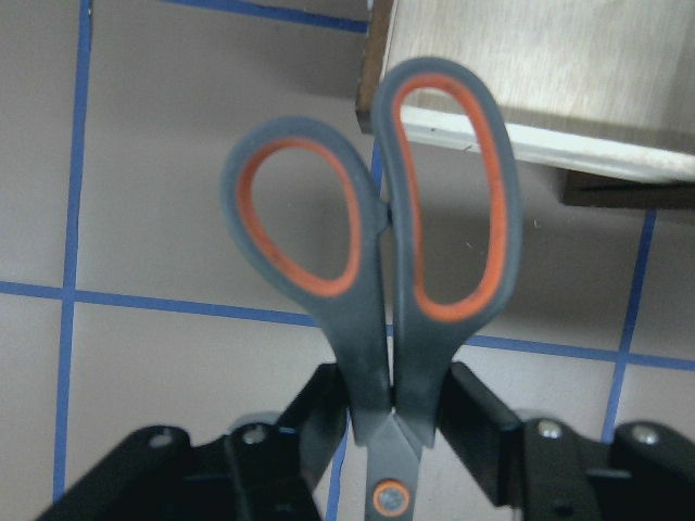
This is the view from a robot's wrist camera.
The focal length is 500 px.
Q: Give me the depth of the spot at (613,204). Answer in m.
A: around 0.352 m
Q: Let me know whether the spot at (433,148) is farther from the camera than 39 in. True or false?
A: false
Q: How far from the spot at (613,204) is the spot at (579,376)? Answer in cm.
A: around 16.3 cm
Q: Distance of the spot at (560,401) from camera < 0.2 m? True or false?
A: false
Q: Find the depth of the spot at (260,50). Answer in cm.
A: around 41.1 cm
